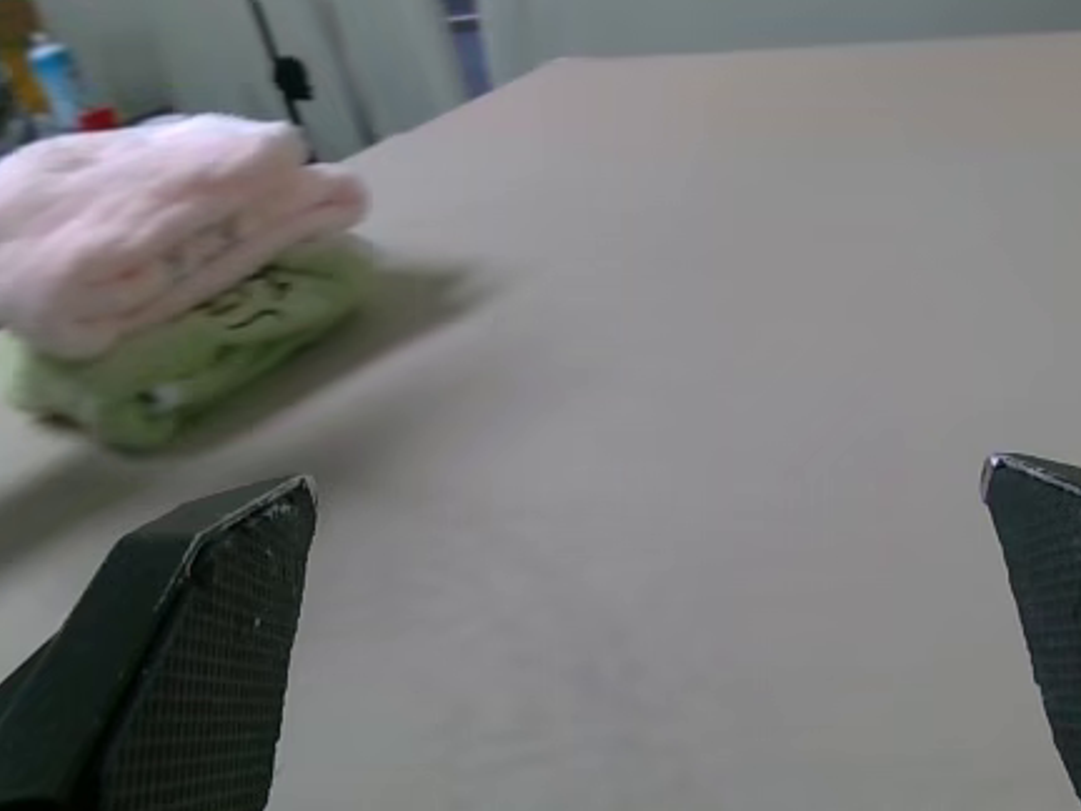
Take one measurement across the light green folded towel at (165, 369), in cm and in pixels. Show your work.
Real span: about 16.9 cm
Opposite edges: (28, 413), (357, 308)
Span in the image = sqrt((357 - 28)^2 + (413 - 308)^2) = 345 px
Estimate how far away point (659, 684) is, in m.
0.230
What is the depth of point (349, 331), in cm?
48.3
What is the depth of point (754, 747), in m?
0.208
